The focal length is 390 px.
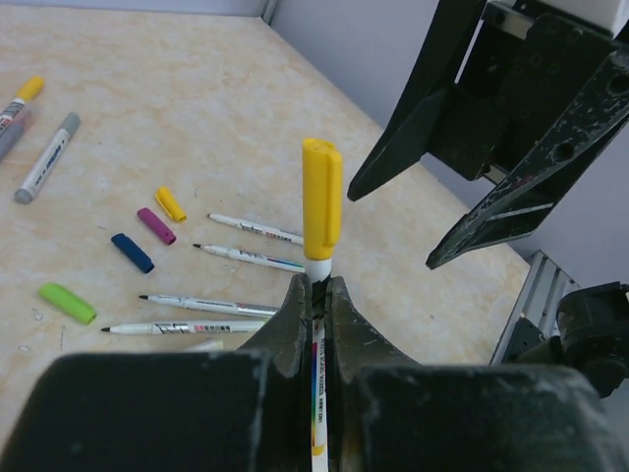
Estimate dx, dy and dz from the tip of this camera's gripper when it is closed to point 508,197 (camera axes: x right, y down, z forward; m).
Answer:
(0.092, -0.039, 0.039)

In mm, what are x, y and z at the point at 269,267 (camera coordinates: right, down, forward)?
(-51, 32, 395)

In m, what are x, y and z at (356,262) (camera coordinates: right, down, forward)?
(0.044, 0.030, 0.460)

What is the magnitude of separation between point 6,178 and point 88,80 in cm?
17.8

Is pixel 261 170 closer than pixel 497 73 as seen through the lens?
No

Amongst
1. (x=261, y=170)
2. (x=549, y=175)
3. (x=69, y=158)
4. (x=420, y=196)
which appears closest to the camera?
(x=549, y=175)

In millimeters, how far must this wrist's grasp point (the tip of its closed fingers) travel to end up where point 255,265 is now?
249

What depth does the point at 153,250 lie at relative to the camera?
347 millimetres

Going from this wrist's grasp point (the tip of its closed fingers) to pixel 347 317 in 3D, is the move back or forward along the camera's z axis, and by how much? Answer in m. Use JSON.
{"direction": "back", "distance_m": 0.049}

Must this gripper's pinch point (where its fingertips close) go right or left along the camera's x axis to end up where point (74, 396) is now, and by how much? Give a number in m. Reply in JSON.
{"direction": "left", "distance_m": 0.022}

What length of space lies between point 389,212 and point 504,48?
13.99 inches

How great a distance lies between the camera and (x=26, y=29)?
448mm

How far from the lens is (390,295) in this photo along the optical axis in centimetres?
45.2

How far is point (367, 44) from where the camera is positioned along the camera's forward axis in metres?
0.72

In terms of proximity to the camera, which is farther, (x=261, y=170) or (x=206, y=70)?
(x=206, y=70)

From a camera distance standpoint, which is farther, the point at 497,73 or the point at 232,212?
the point at 232,212

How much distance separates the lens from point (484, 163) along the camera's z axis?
235 millimetres

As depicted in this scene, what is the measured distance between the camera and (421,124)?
0.23 m

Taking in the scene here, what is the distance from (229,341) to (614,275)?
25.73 inches

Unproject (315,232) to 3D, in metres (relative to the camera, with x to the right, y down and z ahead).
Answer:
(-0.001, -0.001, 0.132)

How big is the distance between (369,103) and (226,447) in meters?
0.80

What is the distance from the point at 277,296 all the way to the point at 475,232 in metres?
0.23

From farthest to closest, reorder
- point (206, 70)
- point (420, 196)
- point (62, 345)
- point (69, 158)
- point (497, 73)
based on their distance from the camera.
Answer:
point (420, 196)
point (206, 70)
point (69, 158)
point (62, 345)
point (497, 73)

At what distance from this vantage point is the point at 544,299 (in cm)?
60.3

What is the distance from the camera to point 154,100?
473 mm

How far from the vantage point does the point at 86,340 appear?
0.28 m

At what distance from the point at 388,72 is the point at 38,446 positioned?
77.7 cm
